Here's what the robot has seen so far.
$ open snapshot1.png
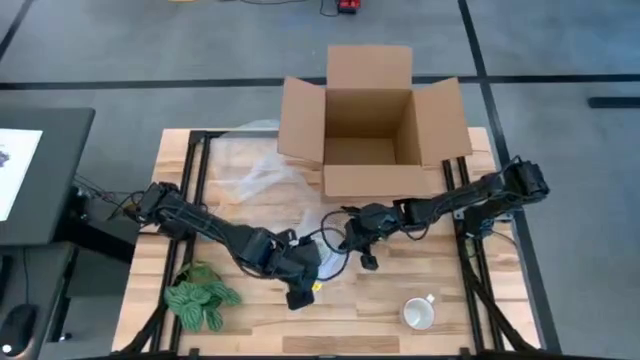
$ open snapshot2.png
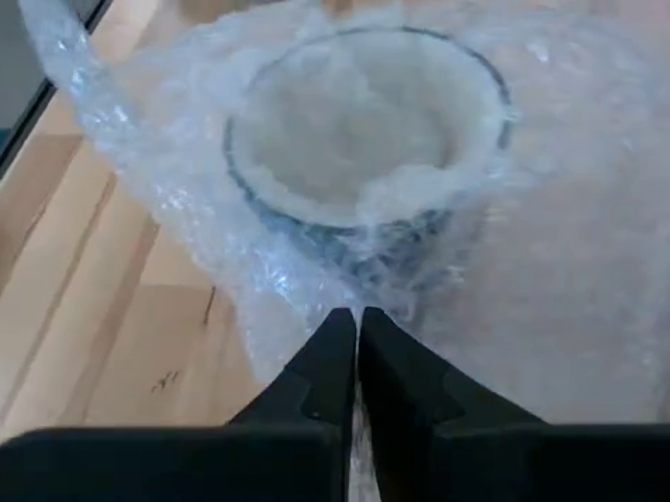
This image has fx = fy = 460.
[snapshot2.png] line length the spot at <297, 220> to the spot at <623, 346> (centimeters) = 16
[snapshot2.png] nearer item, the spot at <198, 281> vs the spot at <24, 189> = spot at <198, 281>
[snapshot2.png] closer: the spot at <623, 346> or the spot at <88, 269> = spot at <623, 346>
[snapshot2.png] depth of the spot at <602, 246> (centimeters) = 22
